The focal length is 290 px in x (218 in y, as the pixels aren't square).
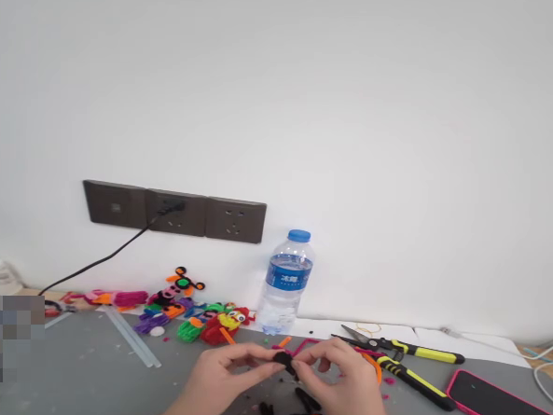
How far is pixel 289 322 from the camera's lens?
0.429 metres

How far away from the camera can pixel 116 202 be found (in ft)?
1.435

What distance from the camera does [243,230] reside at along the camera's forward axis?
43.0cm

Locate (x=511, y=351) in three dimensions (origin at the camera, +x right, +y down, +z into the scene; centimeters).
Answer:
(40.6, 32.9, 43.0)

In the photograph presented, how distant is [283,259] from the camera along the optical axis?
0.407m

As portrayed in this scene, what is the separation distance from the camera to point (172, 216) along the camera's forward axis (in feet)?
1.443

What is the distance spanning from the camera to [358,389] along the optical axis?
23.7 cm

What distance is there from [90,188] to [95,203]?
0.028 m

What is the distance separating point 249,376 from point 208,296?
24.7 cm

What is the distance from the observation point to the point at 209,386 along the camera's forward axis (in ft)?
0.853

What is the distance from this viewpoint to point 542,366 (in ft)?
1.303

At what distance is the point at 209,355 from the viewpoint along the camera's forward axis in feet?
0.925

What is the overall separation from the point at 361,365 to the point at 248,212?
284mm

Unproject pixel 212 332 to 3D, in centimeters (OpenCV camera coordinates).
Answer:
(-9.3, 24.2, 39.5)

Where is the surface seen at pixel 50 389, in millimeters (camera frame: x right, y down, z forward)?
(-263, 281, 316)

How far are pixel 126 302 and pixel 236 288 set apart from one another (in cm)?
18.0

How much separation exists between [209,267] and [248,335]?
6.41 inches
